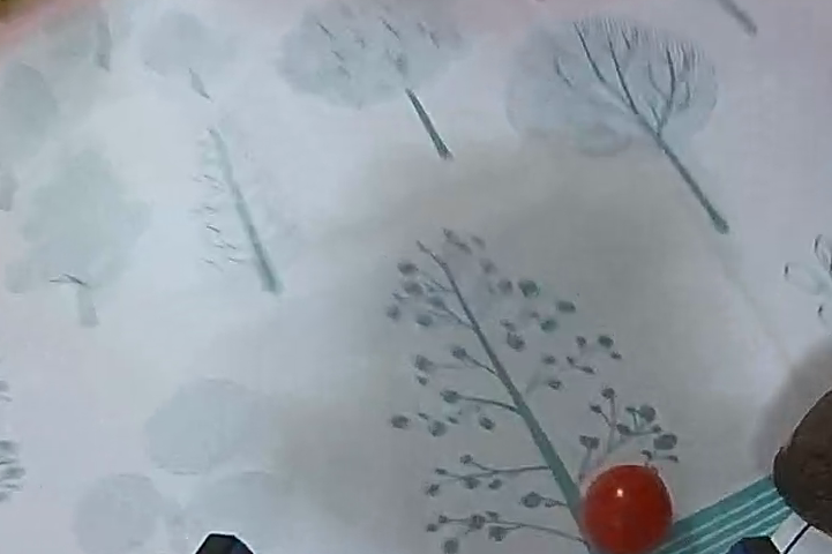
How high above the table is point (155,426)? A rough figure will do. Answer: Its height is 0cm.
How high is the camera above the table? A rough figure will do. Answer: The camera is at 22cm.
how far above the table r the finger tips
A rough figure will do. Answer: The tips are 8cm up.
